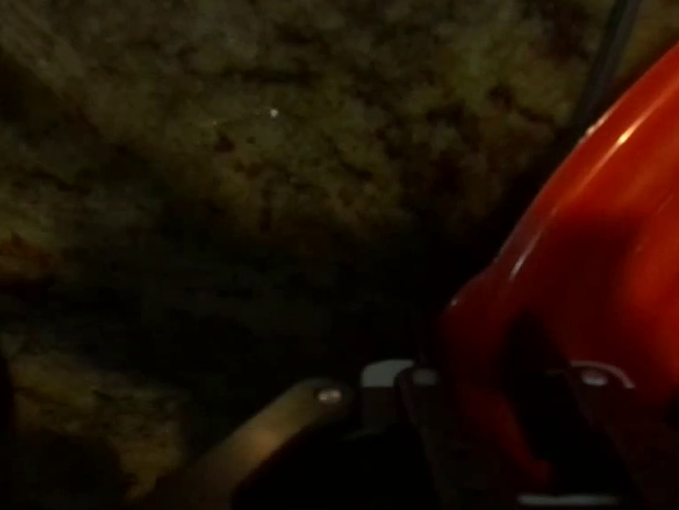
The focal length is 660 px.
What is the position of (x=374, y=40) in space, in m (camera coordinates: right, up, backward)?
(0.009, 0.054, -0.169)

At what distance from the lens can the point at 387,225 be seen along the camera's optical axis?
19.0 cm

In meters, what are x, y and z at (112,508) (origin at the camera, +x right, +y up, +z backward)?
(-0.076, -0.085, -0.220)

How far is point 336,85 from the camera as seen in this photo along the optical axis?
0.172 metres

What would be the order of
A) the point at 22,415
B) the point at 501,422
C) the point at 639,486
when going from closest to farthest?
1. the point at 639,486
2. the point at 501,422
3. the point at 22,415

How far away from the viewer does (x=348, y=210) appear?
7.36 inches

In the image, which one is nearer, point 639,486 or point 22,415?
point 639,486

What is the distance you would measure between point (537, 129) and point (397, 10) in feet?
0.168

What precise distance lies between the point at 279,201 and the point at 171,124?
0.113ft

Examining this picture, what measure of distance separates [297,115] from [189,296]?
61 millimetres

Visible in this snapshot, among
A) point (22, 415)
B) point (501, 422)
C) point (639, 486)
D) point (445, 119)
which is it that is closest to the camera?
point (639, 486)

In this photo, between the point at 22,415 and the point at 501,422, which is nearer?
the point at 501,422

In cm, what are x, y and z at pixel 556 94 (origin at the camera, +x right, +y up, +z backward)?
(5.9, 4.3, -18.1)

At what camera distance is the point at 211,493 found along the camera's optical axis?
94 mm

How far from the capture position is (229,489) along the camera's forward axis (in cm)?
9.4

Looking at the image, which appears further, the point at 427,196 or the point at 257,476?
the point at 427,196

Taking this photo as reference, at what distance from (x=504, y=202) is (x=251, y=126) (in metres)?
0.076

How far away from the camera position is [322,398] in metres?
0.117

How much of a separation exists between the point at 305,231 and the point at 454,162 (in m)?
0.046

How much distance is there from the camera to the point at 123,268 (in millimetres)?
185

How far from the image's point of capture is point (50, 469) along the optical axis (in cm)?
21.0

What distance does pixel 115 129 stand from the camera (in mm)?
169

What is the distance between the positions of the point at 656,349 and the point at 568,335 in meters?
0.037
